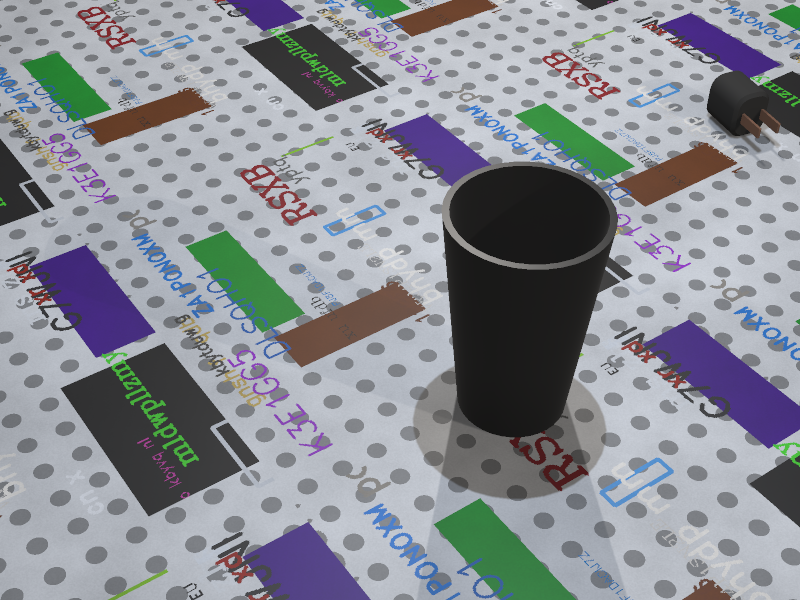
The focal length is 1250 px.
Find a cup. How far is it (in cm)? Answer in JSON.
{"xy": [520, 304], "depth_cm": 47.8}
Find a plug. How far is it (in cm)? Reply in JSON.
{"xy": [740, 105], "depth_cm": 69.6}
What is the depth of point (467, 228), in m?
0.52
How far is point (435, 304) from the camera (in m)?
0.60
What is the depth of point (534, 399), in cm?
52.2
